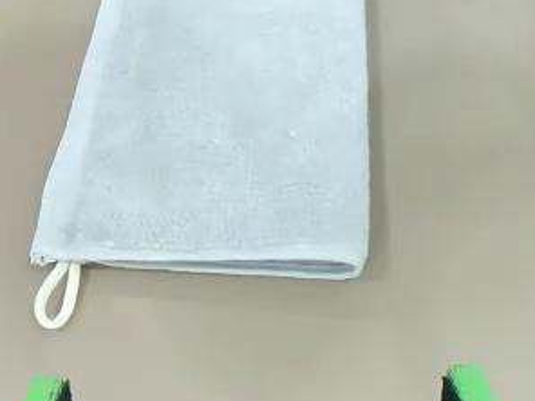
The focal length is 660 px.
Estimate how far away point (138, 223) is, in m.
0.347
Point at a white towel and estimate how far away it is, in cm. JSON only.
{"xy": [223, 71], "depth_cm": 39.3}
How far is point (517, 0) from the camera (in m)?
0.416
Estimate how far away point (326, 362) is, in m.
0.309
